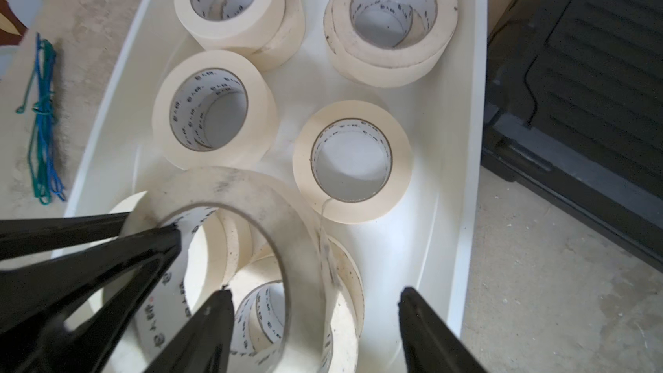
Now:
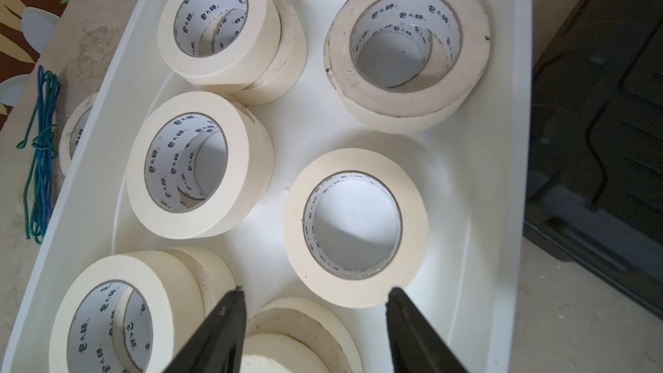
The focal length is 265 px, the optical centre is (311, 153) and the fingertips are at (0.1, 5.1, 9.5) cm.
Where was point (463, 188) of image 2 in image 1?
[438, 129]
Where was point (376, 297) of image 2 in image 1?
[368, 216]
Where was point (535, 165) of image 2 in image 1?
[490, 99]
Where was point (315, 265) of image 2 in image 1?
[320, 191]
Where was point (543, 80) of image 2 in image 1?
[496, 41]
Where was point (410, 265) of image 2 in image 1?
[398, 190]
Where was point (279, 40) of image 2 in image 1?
[284, 11]
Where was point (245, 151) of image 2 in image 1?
[264, 99]
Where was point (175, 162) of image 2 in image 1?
[191, 117]
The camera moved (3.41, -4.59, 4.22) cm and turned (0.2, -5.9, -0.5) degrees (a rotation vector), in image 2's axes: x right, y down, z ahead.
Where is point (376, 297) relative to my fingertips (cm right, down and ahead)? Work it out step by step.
Same point in image 1: (368, 216)
Lens distortion: small
With the camera's turn undone = (368, 216) rotated by (-0.2, 5.9, 0.5) degrees = (397, 219)
Parallax in y = 219 - 297 = -78 px
Pixels from centre = 219 - 153 = 66 px
Depth = (focal length × move down - pixels from centre × move ahead) / parallax = (265 × (-4.59) - 66 × 4.22) / (-78) = (-1216.35 - 278.52) / (-78) = -1494.87 / (-78) = 19.2 cm
Right of the camera ≈ 4.7 cm
Down from the camera ≈ 9.7 cm
From the fingertips = (right, down, depth) - fingertips = (4.7, 9.7, 19.2) - (0.1, 5.1, 9.5) = (4.6, 4.6, 9.7) cm
Would the fingertips close on that exact spot? no
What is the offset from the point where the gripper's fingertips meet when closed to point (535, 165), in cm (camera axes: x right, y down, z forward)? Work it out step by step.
Same point in image 1: (490, 99)
Lens distortion: small, but non-square pixels can throw off triangulation
Depth ≈ 16.0 cm
Right of the camera = (x - centre x) × depth / focal length = (535 - 311) × 16.0 / 265 = 13.5 cm
Down from the camera = (y - centre y) × depth / focal length = (165 - 153) × 16.0 / 265 = 0.7 cm
From the fingertips = (right, down, depth) - fingertips = (13.5, 0.7, 16.0) - (0.1, 5.1, 9.5) = (13.4, -4.4, 6.5) cm
Would the fingertips close on that exact spot? no
